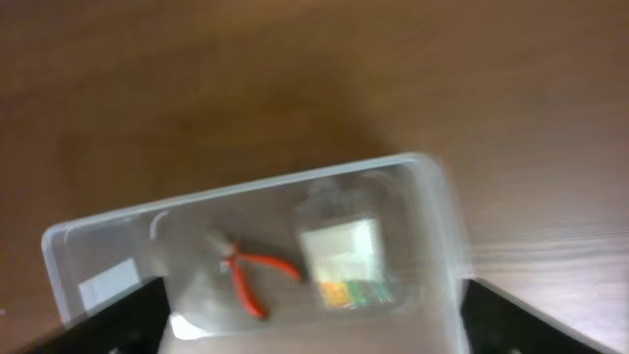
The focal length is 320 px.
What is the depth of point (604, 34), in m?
0.252
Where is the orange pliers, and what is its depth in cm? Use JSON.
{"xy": [228, 247], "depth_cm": 34.4}
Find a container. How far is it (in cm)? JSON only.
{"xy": [108, 250], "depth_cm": 31.5}
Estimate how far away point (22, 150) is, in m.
0.373
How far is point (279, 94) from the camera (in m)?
0.308
